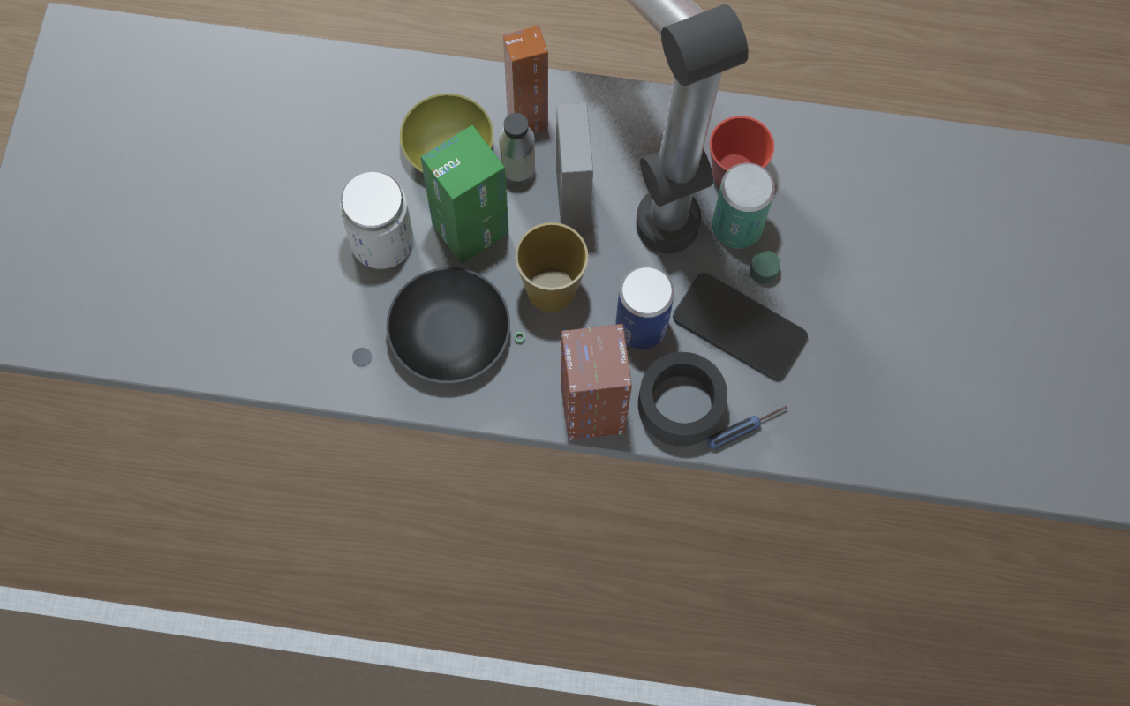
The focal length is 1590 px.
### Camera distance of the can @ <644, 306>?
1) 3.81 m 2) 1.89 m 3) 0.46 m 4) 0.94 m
2

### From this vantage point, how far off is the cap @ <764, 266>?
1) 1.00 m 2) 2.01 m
2

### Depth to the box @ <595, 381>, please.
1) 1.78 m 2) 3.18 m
1

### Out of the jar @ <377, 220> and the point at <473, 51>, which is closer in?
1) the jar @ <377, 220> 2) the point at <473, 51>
1

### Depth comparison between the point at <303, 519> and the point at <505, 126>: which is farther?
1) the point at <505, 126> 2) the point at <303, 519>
2

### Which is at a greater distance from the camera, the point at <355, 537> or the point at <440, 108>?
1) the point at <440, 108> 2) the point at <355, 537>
2

